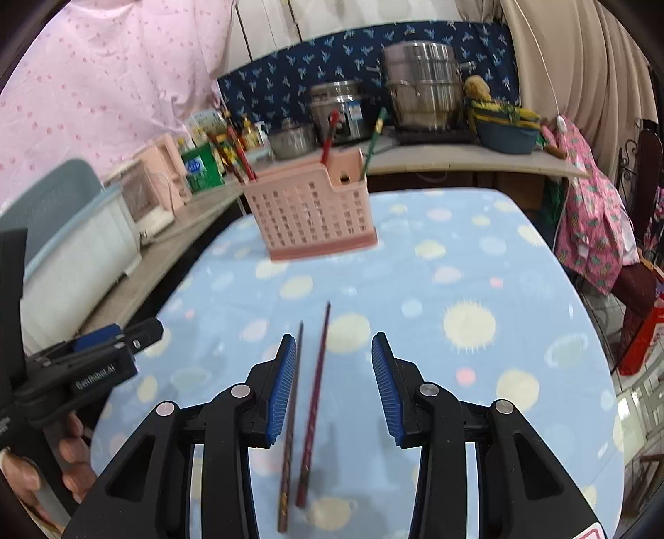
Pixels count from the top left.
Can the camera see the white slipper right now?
no

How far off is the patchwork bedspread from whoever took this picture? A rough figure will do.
This image doesn't seem to have a patchwork bedspread in it.

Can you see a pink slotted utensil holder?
yes

